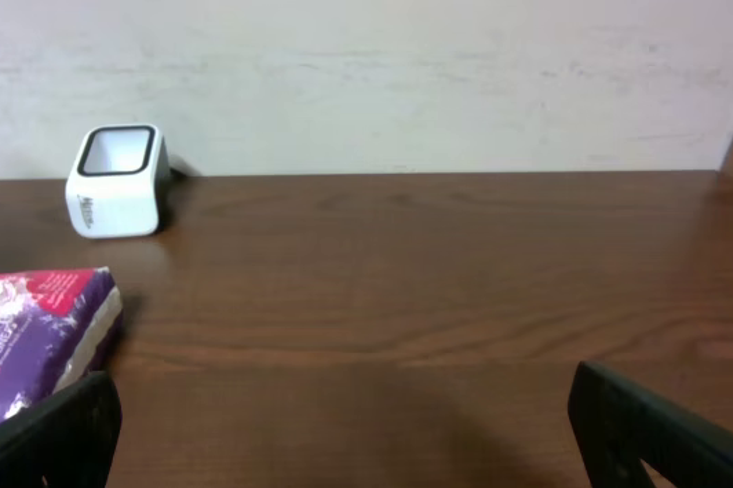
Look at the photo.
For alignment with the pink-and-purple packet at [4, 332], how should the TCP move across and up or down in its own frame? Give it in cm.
Left: 19.9 cm / down: 8.6 cm

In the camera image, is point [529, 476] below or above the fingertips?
Below

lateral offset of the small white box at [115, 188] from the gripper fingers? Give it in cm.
Left: 22.4 cm

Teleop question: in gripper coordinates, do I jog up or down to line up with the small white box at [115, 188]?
Down

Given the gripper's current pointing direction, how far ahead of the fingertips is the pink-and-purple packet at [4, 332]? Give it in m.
0.147 m

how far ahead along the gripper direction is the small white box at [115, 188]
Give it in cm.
35.6 cm

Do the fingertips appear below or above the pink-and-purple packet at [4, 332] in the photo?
Below

